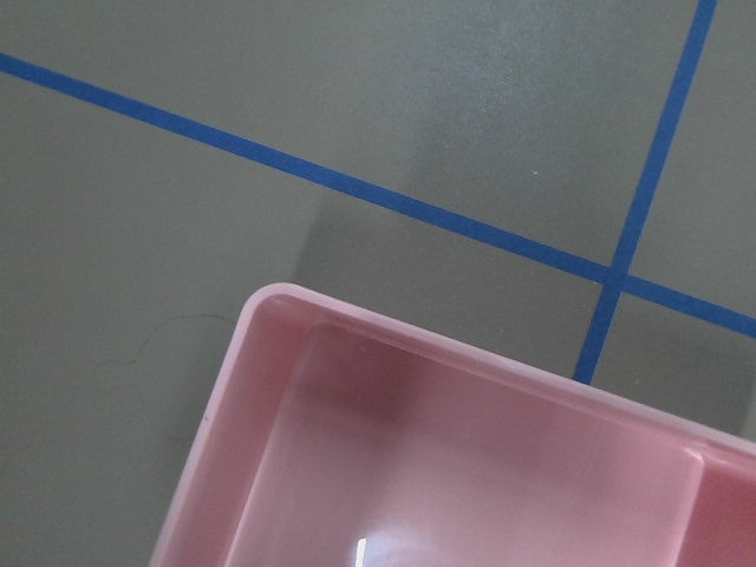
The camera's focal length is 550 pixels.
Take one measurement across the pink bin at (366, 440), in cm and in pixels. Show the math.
Actual size: about 17.5 cm
Edge pixels: (200, 425), (701, 425)
Apparent size = 701 - 200 = 501 px
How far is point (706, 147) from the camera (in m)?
0.301
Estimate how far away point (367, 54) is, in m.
0.309
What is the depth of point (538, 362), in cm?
29.4
